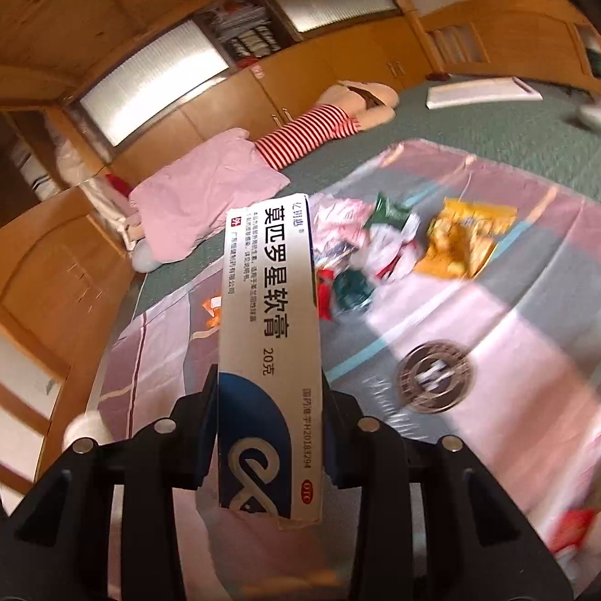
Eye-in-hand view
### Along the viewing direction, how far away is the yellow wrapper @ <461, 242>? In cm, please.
About 27.0 cm.

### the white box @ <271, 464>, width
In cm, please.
Somewhere near 3.9 cm.

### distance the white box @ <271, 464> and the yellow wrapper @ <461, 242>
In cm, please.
About 31.1 cm, straight-line.

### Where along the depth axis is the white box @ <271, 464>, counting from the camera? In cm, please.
I'd say 9.2 cm.

